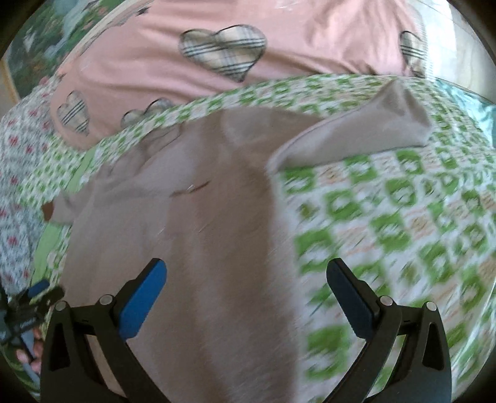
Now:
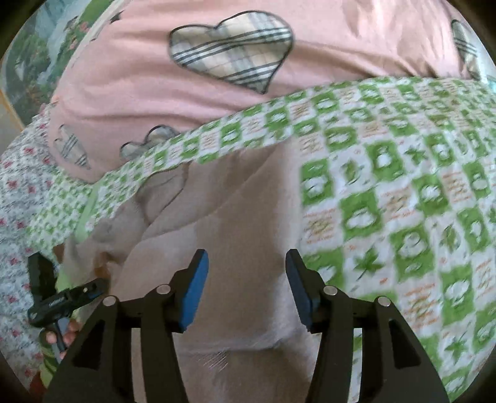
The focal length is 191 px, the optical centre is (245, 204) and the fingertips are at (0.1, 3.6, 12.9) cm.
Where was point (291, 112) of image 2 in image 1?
[257, 93]
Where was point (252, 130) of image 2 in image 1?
[230, 103]
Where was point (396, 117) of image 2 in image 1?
[326, 95]
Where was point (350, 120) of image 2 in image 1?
[294, 97]
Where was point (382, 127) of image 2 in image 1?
[313, 99]
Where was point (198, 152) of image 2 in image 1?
[190, 116]
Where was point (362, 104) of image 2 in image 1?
[306, 89]
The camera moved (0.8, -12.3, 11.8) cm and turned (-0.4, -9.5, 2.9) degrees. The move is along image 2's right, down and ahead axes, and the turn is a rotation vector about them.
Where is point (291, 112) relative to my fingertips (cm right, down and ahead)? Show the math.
Same point in image 1: (257, 93)
Lens distortion: too large to triangulate
Depth ≈ 27.1 cm
Right of the camera ≈ 7.2 cm
Down from the camera ≈ -14.5 cm
Offset = (right, down, depth) − fingertips = (7.2, -14.5, 27.1) − (0.1, 3.6, 12.9) = (7.1, -18.1, 14.2) cm
Between the fingers? no
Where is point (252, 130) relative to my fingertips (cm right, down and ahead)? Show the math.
Same point in image 1: (230, 103)
Lens distortion: too large to triangulate
Depth ≈ 29.2 cm
Right of the camera ≈ 1.1 cm
Down from the camera ≈ -11.9 cm
Offset = (right, down, depth) − fingertips = (1.1, -11.9, 29.2) − (0.1, 3.6, 12.9) = (1.0, -15.5, 16.3) cm
Between the fingers? no
